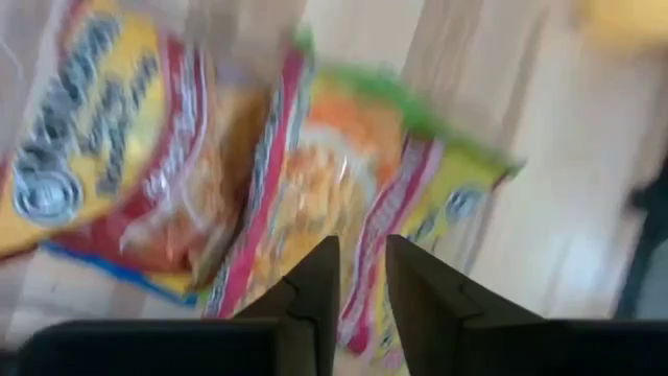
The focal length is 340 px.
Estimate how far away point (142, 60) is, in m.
0.15
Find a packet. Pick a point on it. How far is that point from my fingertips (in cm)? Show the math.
Where the fingertips would meet: pixel (367, 250), depth: about 11.0 cm
Packet: pixel (126, 182), depth: about 14.6 cm
Forward = object depth - fingertip depth = 14.6 - 11.0 = 3.6 cm
Right of the fingertips: about -10.1 cm
Down from the fingertips: about -2.3 cm
Total distance = sqrt(forward^2 + right^2 + down^2) = sqrt(3.6^2 + (-10.1)^2 + (-2.3)^2) = 11.0 cm
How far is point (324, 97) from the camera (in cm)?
14.7
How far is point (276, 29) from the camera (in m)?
0.26
